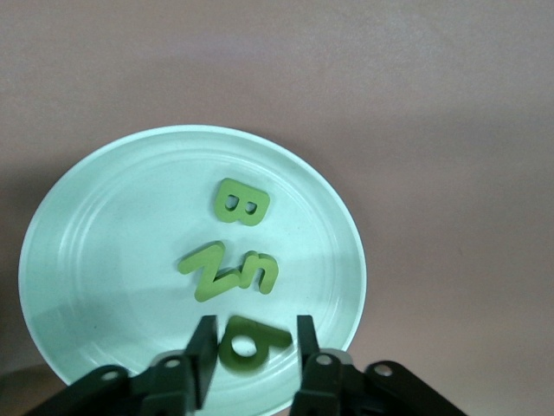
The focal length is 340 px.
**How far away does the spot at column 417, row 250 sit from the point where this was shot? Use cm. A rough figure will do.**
24 centimetres

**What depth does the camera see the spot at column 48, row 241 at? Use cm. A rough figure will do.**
19 centimetres

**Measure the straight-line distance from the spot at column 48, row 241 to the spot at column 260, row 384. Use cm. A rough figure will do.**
17 centimetres

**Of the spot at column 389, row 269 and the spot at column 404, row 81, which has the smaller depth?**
the spot at column 404, row 81

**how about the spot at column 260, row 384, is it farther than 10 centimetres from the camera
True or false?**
true

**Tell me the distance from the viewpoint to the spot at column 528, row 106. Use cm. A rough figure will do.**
22 centimetres

